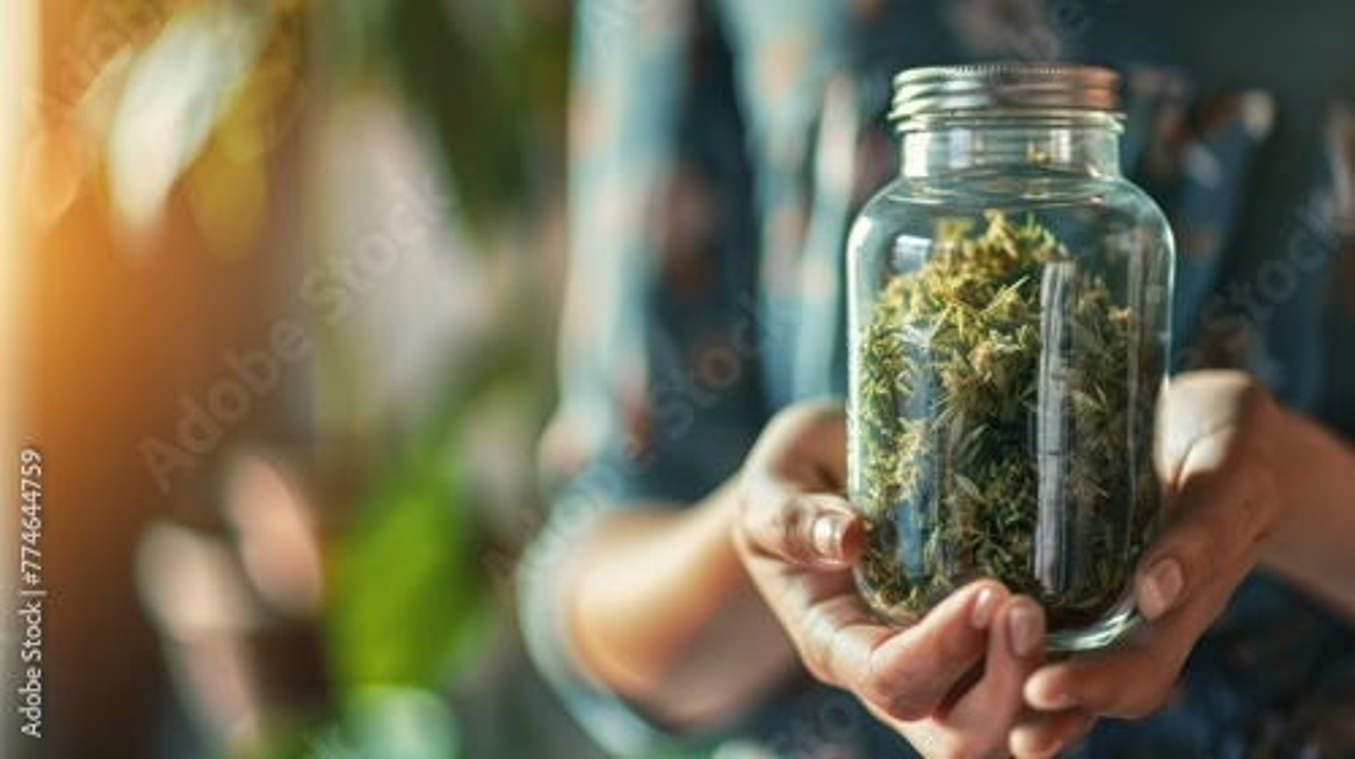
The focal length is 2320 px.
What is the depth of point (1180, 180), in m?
0.799
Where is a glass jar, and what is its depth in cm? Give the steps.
Pixel: (1006, 348)
Opposite edges: (1006, 66), (1050, 646)
Span in pixels = √((1050 − 1006)² + (646 − 66)²) = 582 px
Real span ≈ 16.5 cm
Depth = focal length × real span / span in pixels = 2320 × 16.5 / 582 = 65.8 cm
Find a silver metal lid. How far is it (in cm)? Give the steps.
Pixel: (1004, 88)
Opposite edges: (895, 90), (1117, 85)
Span in pixels = √((1117 − 895)² + (90 − 85)²) = 222 px
Real span ≈ 6.3 cm
Depth = focal length × real span / span in pixels = 2320 × 6.3 / 222 = 65.8 cm
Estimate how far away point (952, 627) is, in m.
0.617
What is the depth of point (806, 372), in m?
0.865
